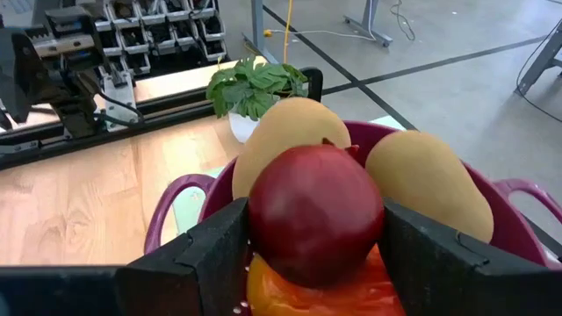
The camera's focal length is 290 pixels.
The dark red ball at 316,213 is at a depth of 8.3 cm.
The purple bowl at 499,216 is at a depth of 14.0 cm.
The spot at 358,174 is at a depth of 9.4 cm.
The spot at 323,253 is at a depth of 8.3 cm.
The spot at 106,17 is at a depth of 168.9 cm.
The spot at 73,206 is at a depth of 39.2 cm.
